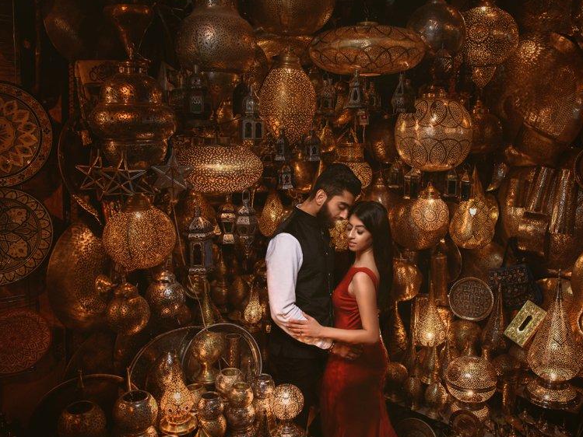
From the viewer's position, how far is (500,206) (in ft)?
7.83

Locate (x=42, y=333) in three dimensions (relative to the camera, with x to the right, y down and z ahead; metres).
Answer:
(-0.79, 0.37, 1.87)

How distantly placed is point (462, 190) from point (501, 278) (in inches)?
18.3

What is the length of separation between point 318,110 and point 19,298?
3.85 feet

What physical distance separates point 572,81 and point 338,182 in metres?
0.97

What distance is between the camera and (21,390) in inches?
75.8

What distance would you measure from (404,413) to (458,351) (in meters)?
0.34

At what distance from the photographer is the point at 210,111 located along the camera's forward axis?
1.69 metres

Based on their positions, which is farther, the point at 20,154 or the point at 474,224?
the point at 474,224

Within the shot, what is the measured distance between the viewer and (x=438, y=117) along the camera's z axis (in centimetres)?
191

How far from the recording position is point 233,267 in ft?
6.94

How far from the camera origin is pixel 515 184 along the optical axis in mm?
2303

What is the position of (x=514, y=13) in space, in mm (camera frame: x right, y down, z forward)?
(922, -847, 2306)

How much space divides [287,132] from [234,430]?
0.97 meters

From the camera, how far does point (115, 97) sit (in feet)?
5.12

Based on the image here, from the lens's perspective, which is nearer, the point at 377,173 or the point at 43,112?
the point at 43,112

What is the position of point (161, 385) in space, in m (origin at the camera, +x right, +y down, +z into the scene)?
(-0.41, 0.52, 1.82)

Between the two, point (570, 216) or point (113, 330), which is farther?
point (570, 216)

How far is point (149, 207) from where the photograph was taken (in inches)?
66.3

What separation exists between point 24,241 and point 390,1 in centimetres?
160

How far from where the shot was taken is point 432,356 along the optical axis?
7.48ft
